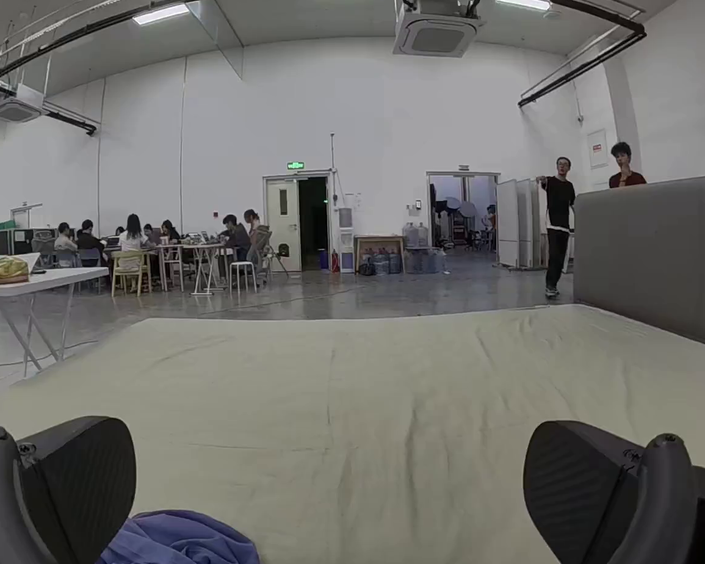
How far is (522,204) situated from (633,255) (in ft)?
19.502

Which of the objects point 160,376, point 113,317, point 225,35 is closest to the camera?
point 160,376

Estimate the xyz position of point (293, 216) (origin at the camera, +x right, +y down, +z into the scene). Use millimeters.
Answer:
(-1274, -1396, 7284)

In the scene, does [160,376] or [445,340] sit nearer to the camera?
[160,376]

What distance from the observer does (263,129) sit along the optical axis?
6.928 metres

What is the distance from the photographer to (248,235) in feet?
17.788

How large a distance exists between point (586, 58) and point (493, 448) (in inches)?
359.90

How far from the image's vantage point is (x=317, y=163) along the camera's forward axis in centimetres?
710.8

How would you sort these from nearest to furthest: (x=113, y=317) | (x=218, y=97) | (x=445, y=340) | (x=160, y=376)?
(x=160, y=376), (x=445, y=340), (x=113, y=317), (x=218, y=97)

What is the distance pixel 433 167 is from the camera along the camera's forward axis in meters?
7.195

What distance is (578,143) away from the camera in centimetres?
711.5

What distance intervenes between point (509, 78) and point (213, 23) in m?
6.717

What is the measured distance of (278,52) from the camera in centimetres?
660.9

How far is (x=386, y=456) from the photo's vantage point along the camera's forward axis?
505 millimetres

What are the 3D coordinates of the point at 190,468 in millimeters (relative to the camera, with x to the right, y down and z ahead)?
(-245, 294, 450)

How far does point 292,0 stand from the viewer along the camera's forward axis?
5057 mm

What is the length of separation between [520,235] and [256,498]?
23.163ft

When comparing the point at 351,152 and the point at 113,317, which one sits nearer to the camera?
the point at 113,317

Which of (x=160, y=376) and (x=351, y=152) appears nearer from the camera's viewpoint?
(x=160, y=376)

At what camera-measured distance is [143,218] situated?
708.6cm

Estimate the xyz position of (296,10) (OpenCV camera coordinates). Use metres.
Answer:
(-1.067, -5.380, 5.410)

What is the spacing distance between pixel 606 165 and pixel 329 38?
7056mm

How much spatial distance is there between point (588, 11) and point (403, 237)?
5210 mm
